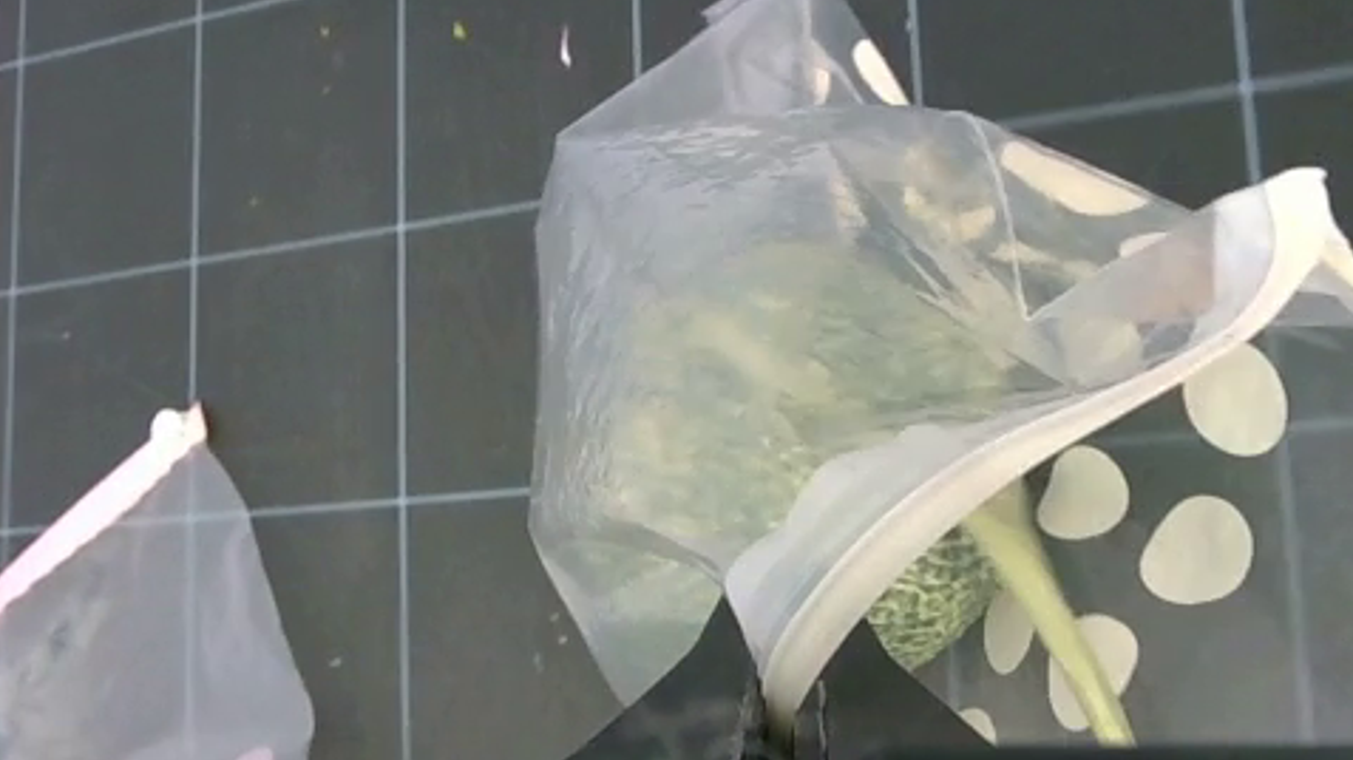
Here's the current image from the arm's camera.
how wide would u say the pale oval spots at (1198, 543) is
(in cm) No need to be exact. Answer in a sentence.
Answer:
From the image, the width of the pale oval spots at (1198, 543) is estimated at 3 cm.
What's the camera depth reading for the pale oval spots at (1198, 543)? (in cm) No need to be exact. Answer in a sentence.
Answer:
The estimated depth of the pale oval spots at (1198, 543) from the camera is 34 cm.
